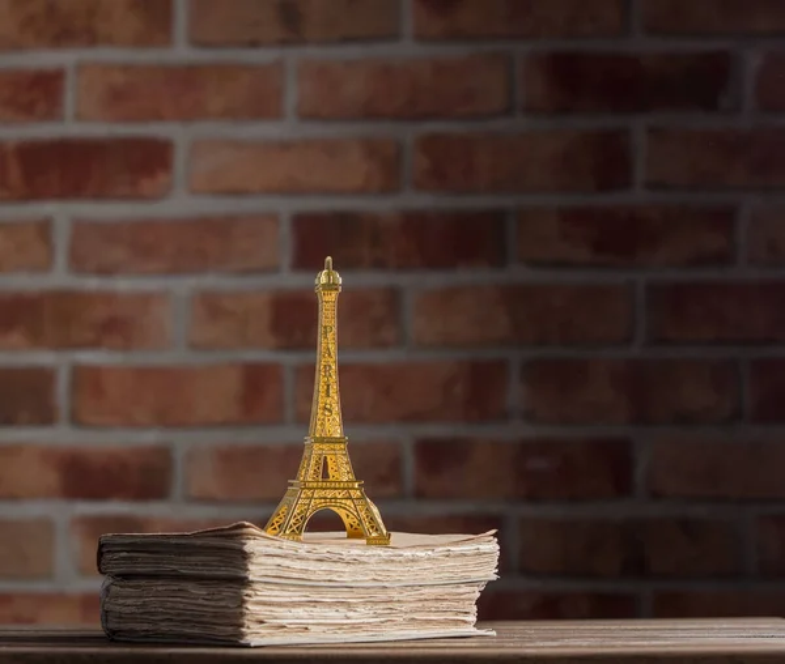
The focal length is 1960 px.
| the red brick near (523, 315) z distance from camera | 1.8 m |
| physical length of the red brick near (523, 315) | 0.2 m |
